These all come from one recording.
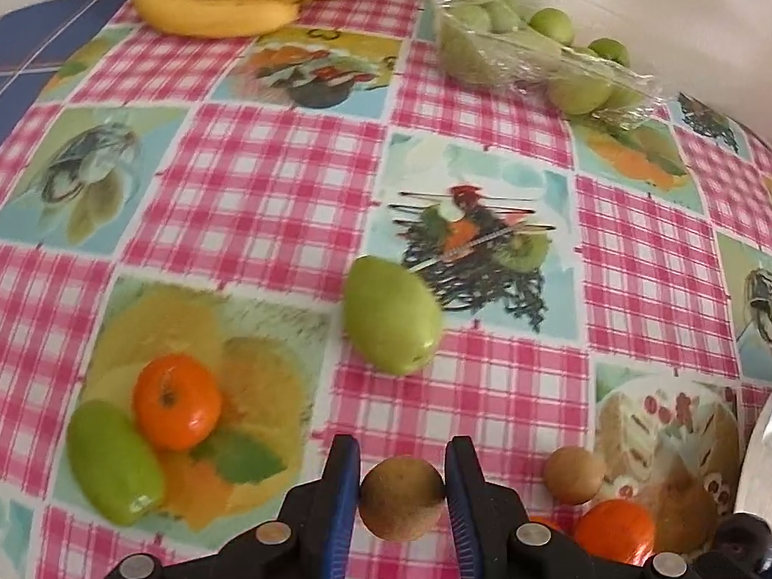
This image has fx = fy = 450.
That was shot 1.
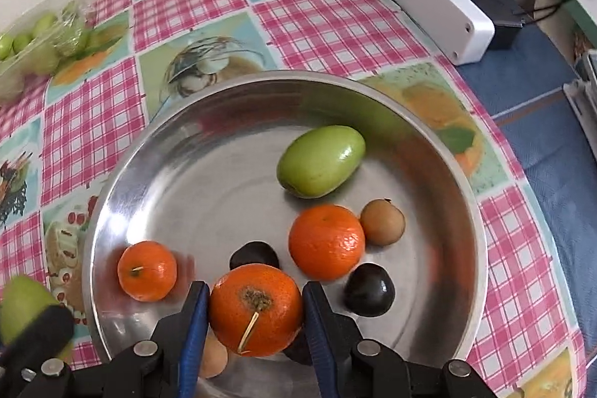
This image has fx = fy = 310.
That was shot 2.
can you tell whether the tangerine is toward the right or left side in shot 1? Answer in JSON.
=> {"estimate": "left"}
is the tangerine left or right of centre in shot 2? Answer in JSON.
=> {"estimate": "left"}
